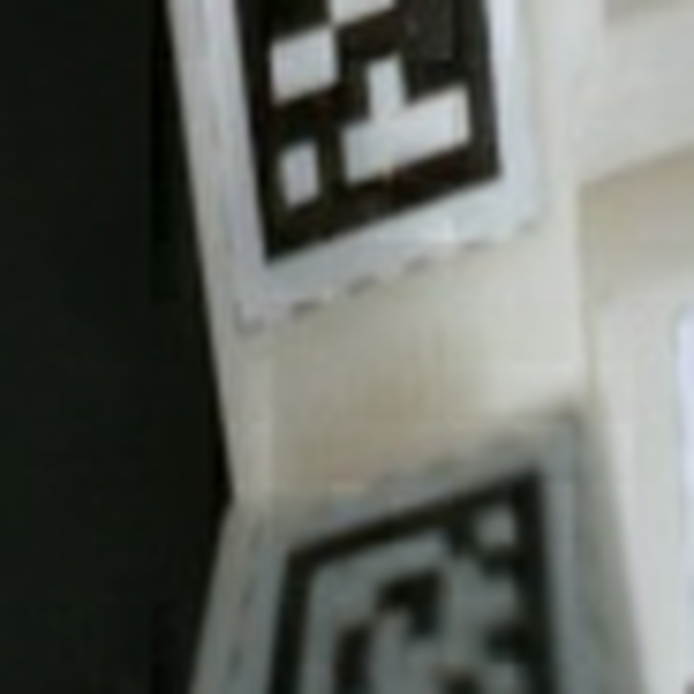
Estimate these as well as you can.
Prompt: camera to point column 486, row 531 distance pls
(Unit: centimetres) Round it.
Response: 8 centimetres.

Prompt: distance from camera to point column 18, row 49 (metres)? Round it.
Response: 0.19 metres.

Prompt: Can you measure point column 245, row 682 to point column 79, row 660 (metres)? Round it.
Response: 0.14 metres.

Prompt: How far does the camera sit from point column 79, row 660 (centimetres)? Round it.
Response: 21 centimetres.

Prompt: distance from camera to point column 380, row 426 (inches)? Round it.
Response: 4 inches.

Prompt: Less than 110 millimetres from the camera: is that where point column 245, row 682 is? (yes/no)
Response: Yes.

